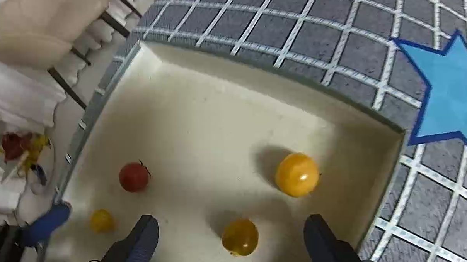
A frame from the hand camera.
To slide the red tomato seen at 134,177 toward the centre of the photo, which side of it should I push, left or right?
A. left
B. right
A.
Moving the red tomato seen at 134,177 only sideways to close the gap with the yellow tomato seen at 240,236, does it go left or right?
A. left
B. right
B.
